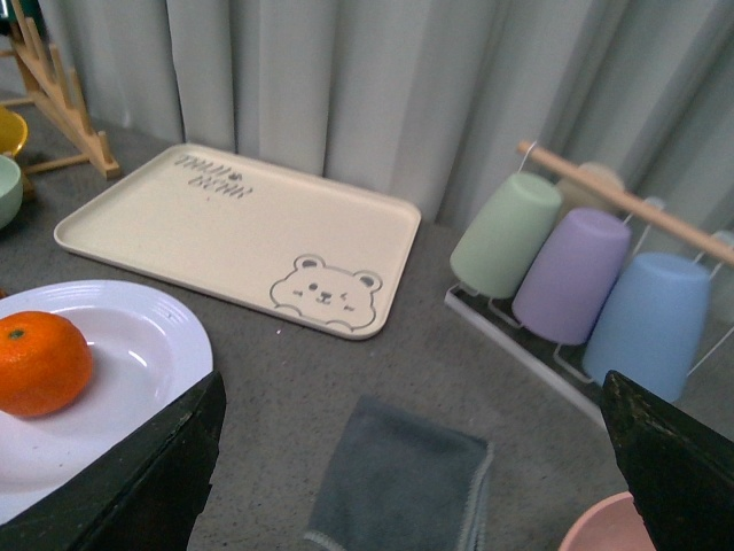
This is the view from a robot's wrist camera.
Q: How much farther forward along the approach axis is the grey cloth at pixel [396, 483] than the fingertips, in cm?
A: Still 14.6 centimetres.
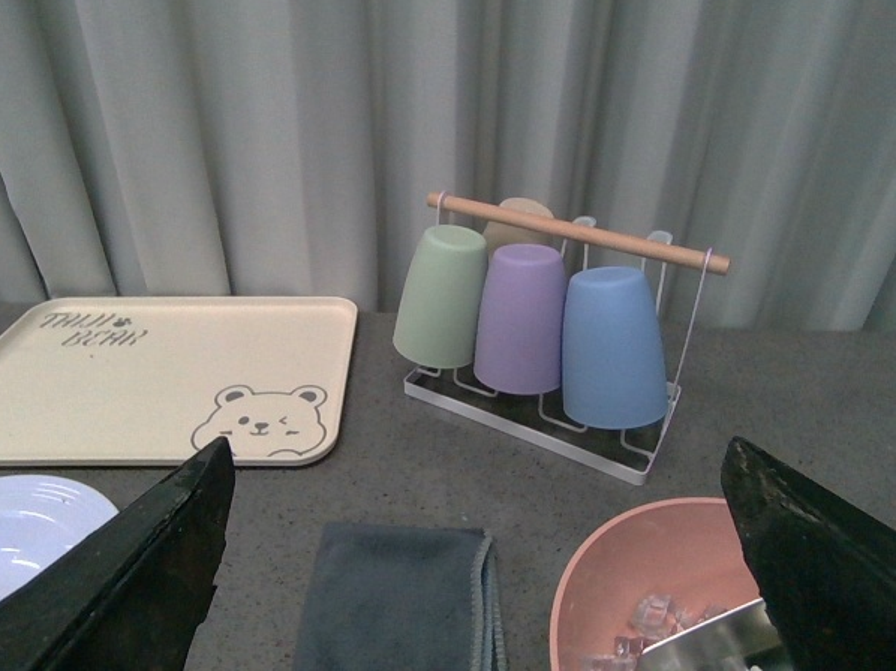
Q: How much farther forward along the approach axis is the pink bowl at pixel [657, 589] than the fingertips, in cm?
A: Still 14.1 centimetres.
